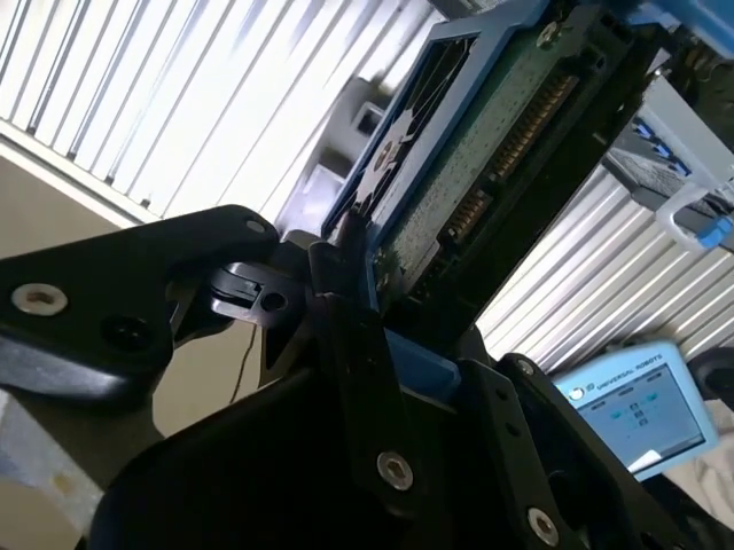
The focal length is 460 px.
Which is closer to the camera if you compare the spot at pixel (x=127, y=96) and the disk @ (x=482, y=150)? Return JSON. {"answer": "disk @ (x=482, y=150)"}
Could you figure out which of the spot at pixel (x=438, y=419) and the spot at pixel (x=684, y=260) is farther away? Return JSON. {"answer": "spot at pixel (x=684, y=260)"}
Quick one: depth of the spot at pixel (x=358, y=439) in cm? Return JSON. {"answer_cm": 6.8}
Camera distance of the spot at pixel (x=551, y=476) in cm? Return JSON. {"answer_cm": 10.0}
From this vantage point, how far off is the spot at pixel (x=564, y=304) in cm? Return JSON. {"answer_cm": 51.6}
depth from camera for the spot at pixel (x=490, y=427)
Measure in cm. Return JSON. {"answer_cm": 8.7}
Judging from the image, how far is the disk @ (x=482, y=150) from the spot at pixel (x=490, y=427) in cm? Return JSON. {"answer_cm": 6.6}
